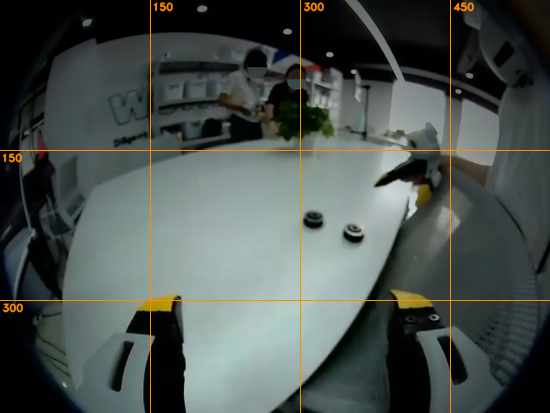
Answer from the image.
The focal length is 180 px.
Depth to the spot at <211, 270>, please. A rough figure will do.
0.26 meters.

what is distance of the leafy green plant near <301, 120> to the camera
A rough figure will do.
0.87 meters.

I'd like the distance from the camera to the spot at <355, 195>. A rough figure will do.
0.50 meters.

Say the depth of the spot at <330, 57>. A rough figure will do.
3.39 meters.

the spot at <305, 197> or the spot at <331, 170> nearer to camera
The spot at <305, 197>.

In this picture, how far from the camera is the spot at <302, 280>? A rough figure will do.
0.25 meters.

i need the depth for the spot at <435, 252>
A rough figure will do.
0.20 meters.

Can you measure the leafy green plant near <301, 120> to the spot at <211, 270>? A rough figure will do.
0.86 meters.

